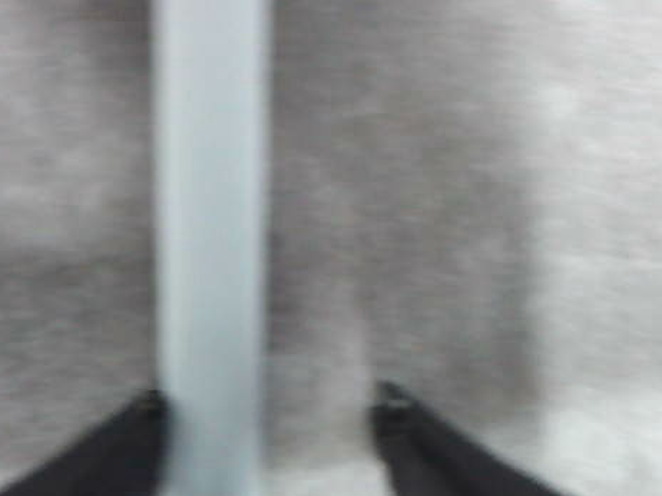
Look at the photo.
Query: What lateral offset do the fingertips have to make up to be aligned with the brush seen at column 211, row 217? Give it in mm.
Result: left: 11
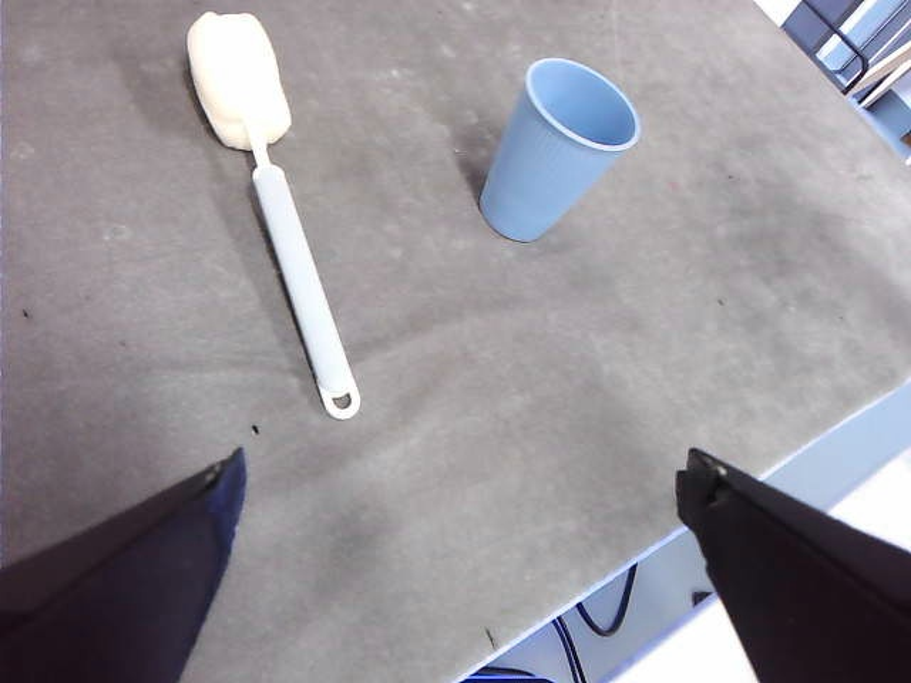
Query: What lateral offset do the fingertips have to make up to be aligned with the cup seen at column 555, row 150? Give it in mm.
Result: right: 56
